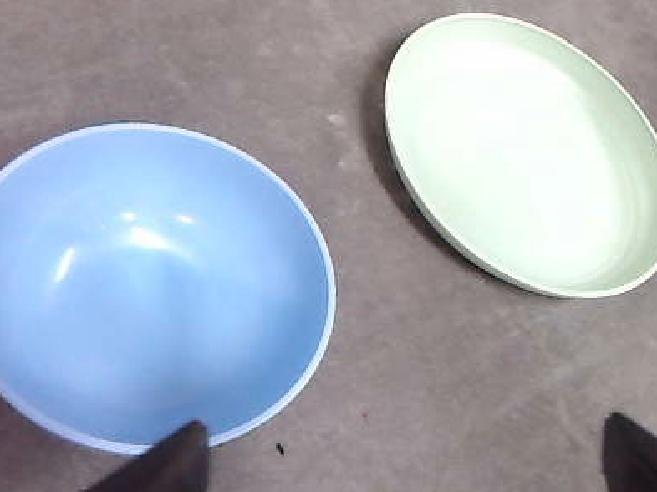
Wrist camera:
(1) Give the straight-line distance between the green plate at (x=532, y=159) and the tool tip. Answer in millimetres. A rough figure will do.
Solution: 373mm.
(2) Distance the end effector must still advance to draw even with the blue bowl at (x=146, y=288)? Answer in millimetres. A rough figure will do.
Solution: 196mm.
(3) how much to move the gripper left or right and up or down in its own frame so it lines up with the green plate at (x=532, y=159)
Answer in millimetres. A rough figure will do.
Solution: Right: 77mm, down: 39mm.
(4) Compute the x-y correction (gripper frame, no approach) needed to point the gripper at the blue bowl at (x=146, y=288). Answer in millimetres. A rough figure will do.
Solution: Left: 114mm, down: 56mm.
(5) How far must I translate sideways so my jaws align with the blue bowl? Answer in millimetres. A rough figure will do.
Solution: Left: 114mm.
